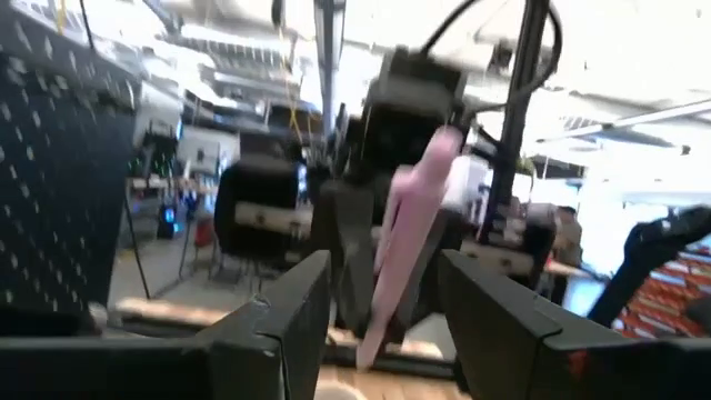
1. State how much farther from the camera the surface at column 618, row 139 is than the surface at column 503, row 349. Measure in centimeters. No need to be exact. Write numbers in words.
Four hundred thirty-eight centimetres.
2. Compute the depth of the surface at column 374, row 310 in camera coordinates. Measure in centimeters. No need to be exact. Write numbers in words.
Thirteen centimetres.
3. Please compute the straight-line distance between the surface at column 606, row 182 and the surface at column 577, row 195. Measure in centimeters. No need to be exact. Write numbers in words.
Thirty-six centimetres.
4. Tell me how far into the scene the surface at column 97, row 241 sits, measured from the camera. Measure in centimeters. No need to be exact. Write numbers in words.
Thirty-five centimetres.
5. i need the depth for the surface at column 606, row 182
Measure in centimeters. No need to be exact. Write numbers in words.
Four hundred fifty-six centimetres.
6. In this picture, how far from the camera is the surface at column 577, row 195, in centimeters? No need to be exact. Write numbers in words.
Four hundred sixty-seven centimetres.
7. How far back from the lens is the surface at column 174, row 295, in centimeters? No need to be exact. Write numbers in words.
Three hundred fourteen centimetres.
